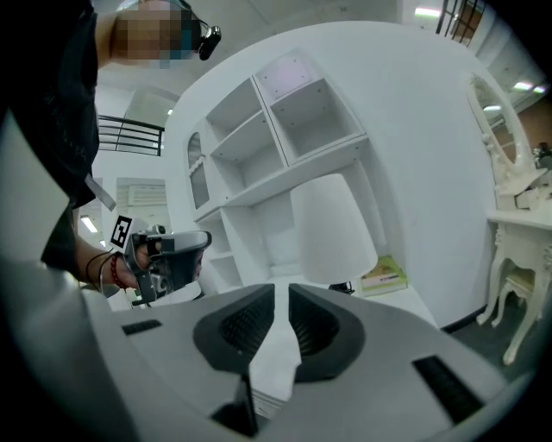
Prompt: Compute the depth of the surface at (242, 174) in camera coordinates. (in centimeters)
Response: 84.9 centimeters.

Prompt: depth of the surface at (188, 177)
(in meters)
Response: Roughly 0.751 meters.

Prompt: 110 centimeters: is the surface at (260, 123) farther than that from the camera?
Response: No.

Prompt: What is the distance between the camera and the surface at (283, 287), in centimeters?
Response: 62.3 centimeters from the camera.

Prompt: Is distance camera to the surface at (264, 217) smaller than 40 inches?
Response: Yes.

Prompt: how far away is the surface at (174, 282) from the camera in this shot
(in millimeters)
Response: Its depth is about 181 millimeters.

